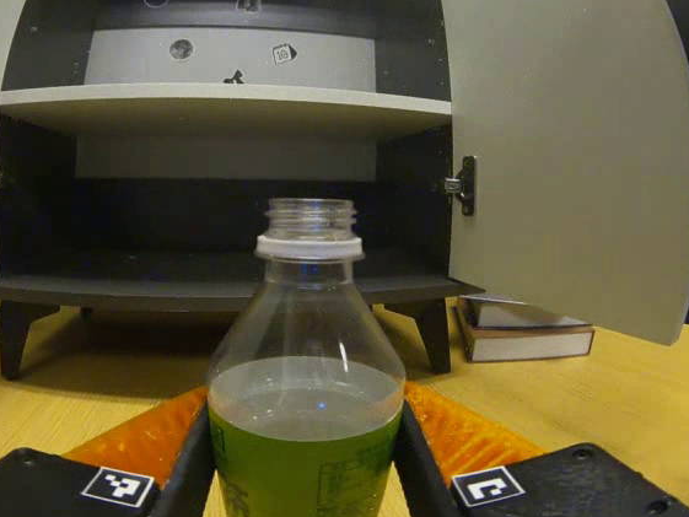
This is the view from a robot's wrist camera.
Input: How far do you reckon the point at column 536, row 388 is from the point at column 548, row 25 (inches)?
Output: roughly 16.0 in
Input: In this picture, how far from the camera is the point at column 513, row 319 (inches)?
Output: roughly 18.3 in
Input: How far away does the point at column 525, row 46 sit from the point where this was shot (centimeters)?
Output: roughly 26.3 cm
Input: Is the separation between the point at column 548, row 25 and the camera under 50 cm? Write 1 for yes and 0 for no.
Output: 1
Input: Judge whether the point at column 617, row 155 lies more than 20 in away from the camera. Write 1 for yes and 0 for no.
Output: 0
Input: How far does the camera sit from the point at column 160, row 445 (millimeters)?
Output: roughly 96 mm
